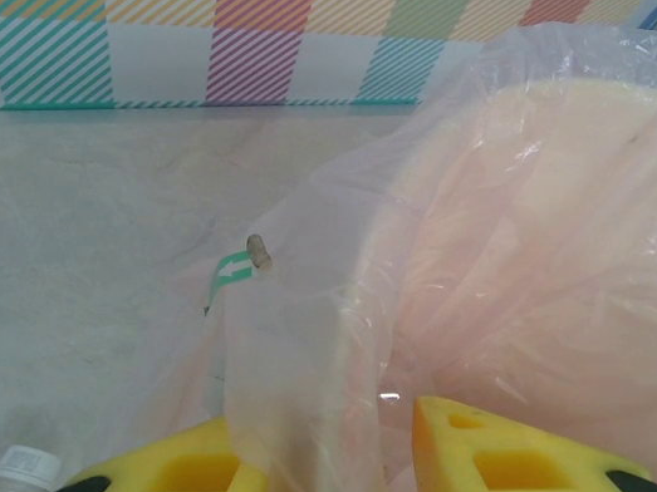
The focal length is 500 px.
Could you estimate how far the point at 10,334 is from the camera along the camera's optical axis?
1.127 ft

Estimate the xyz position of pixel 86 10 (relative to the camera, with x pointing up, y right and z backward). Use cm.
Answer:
(18.7, -19.2, -39.4)

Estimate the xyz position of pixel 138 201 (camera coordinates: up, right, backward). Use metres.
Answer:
(0.038, -0.160, -0.422)

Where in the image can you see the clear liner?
[297,311]

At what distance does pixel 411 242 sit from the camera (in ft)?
0.308

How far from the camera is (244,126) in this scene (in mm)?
498

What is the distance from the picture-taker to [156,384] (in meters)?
0.354

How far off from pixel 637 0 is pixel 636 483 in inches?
28.41

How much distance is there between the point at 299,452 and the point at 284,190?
414mm

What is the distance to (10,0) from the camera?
37.1 centimetres

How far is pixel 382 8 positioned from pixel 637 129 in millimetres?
373

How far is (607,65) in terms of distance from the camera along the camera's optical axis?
15.0cm

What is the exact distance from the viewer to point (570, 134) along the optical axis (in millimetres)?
162

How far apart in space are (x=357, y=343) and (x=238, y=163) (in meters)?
0.416

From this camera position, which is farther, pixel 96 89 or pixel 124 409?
pixel 96 89

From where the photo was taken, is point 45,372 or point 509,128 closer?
point 509,128

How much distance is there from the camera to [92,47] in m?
0.423

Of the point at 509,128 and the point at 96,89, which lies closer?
the point at 509,128
